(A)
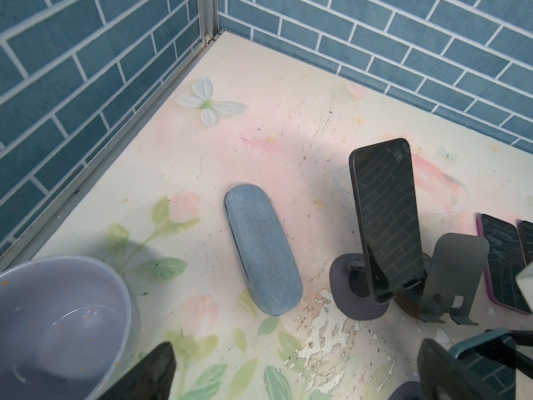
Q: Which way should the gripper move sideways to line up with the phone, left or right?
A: right
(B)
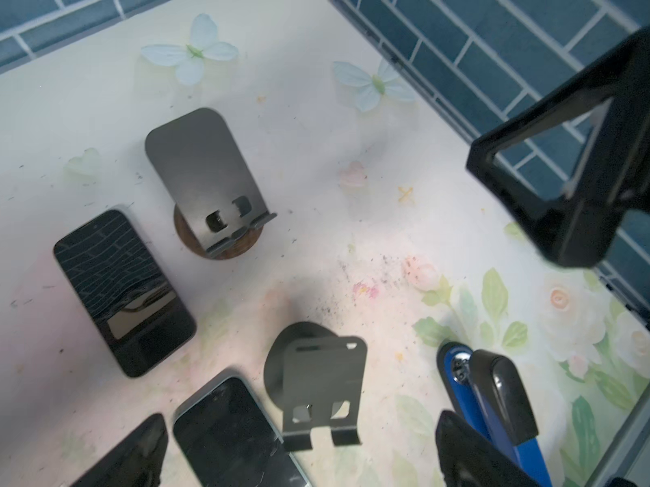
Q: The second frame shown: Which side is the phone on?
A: left
